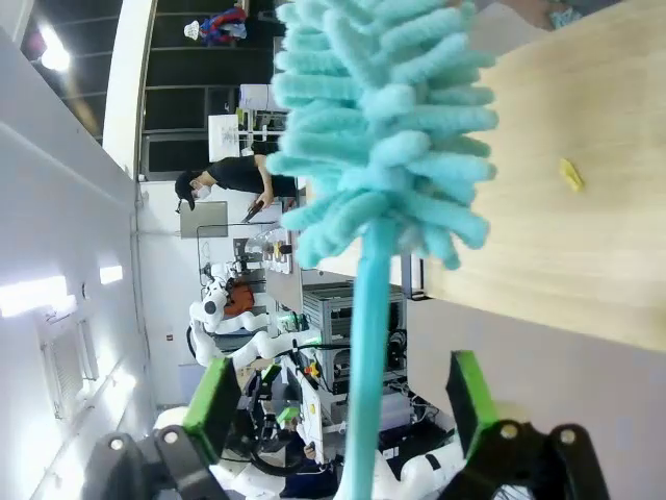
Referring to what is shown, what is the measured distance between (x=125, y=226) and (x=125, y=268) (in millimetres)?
552

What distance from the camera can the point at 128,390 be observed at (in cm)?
416.8

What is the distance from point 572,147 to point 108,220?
4697mm

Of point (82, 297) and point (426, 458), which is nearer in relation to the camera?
point (426, 458)

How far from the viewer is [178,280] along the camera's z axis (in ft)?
16.894

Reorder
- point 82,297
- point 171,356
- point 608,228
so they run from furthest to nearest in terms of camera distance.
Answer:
point 171,356 → point 82,297 → point 608,228

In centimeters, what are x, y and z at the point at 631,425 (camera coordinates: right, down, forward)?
(46.1, 26.0, 40.7)

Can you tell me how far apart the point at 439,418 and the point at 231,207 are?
410.3cm

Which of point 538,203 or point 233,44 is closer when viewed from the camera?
point 538,203

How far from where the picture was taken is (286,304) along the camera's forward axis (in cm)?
242.0

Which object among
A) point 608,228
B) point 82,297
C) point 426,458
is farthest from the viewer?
point 82,297

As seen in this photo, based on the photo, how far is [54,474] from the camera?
2.068 m

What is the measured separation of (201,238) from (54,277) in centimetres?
267.4

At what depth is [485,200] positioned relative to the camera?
278 millimetres

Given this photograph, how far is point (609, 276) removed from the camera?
0.179 metres

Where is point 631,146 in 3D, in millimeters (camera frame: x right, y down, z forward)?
(164, -61, 154)

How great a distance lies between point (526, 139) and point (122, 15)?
5.693 metres

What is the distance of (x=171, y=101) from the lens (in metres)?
4.659

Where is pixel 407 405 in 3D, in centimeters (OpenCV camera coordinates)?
(53.0, 105.2, 250.4)

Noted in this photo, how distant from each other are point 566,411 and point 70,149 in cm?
398.8

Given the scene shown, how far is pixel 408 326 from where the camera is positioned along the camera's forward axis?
1.052 meters

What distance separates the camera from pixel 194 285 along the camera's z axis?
523.7 cm

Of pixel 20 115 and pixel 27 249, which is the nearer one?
pixel 20 115
